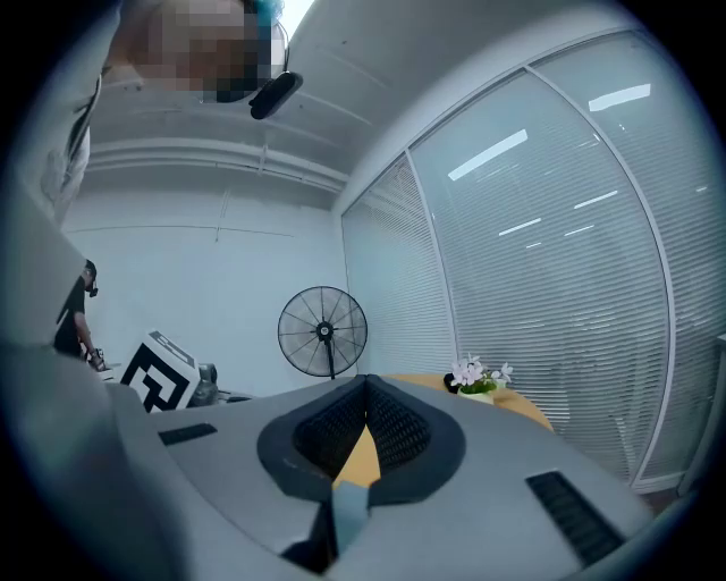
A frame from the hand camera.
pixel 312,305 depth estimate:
1.47 metres
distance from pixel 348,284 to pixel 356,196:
0.95 metres
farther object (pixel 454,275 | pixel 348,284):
pixel 348,284
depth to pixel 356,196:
1.70 metres
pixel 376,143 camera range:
1.48 metres
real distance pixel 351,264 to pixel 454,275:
1.12 metres
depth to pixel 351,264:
1.80 metres
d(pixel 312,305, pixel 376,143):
1.77 metres
